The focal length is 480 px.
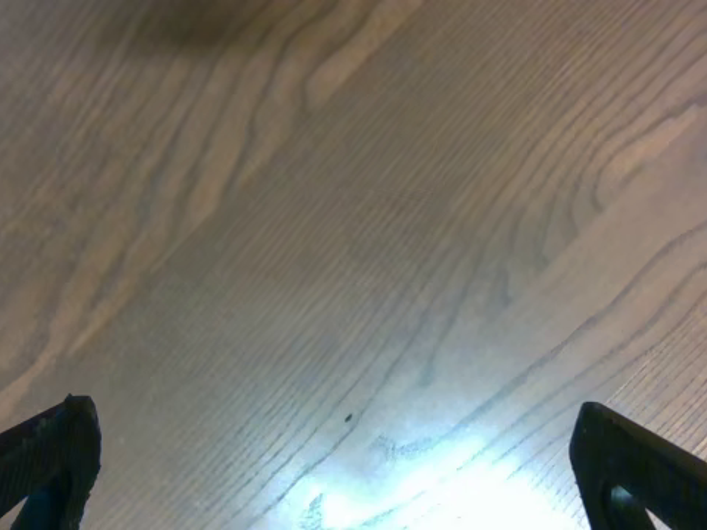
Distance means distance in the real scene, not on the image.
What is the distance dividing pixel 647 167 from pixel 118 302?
36.0 centimetres

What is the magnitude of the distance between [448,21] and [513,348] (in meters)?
0.218

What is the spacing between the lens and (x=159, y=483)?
31.0 cm

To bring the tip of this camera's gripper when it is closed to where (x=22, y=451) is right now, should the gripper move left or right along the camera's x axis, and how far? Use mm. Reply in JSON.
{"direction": "left", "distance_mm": 47}

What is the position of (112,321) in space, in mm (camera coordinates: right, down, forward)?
(-155, 37, 301)

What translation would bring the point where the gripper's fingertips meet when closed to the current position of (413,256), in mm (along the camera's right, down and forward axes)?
(43, -40, 221)

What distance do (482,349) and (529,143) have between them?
0.140 meters

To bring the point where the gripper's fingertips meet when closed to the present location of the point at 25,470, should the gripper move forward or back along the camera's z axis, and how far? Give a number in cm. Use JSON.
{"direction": "back", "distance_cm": 2.3}

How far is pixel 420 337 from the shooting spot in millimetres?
319

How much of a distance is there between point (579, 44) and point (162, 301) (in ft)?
1.046

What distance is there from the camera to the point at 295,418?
0.315 metres

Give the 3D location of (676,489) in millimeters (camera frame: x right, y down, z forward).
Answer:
(46, 32, 70)

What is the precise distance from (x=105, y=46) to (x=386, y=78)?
178mm

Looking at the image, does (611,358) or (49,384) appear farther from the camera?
(611,358)

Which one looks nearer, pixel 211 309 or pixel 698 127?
pixel 211 309

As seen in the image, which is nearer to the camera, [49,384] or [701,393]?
[49,384]

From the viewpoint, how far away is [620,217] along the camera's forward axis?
327 mm

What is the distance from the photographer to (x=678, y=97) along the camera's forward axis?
32.5cm

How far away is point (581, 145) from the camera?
321mm

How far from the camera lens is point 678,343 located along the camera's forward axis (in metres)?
0.336

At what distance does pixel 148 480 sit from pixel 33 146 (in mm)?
227

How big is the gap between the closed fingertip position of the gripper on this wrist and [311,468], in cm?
24.7

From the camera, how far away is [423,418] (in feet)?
1.060

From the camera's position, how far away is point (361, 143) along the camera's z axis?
308mm

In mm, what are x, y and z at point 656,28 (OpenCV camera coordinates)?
(200, -156, 320)
